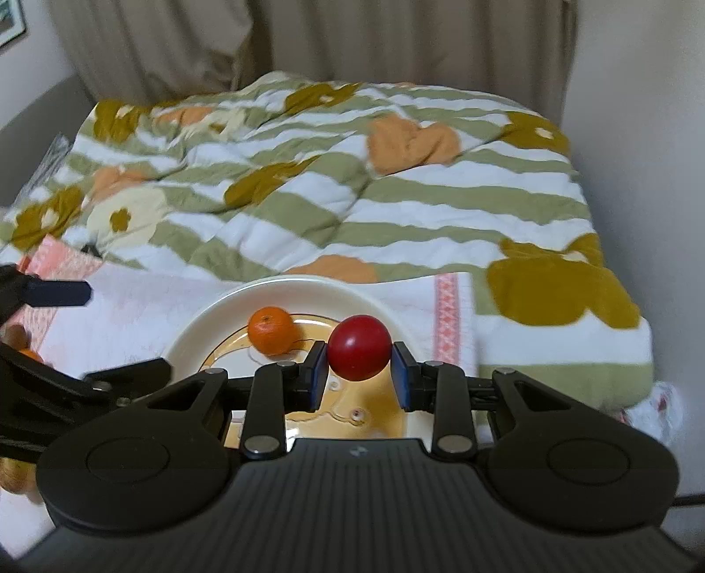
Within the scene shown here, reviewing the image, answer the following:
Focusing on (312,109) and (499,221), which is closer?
(499,221)

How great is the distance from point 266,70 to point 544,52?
106.3 cm

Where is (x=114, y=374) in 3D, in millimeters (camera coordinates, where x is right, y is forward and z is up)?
(-106, 109, -45)

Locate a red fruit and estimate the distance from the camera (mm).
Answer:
(360, 346), 134 mm

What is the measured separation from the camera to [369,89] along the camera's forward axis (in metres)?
0.93

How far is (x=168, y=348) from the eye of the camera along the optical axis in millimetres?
216

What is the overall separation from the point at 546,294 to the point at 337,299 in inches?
10.75

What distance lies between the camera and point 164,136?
0.84 m

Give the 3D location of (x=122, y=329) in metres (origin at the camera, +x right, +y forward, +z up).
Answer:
(-0.240, 0.270, -0.059)

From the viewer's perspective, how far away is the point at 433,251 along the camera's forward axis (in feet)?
1.57

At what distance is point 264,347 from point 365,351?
0.12m

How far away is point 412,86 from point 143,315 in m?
1.04

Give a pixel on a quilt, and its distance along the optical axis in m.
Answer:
[352, 197], 0.632 m

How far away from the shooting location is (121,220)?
65.0cm

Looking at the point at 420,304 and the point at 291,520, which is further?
the point at 420,304

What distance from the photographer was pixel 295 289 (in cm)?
24.6

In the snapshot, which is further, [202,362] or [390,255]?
[390,255]

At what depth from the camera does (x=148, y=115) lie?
2.806 ft

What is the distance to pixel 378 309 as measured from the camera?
225 millimetres
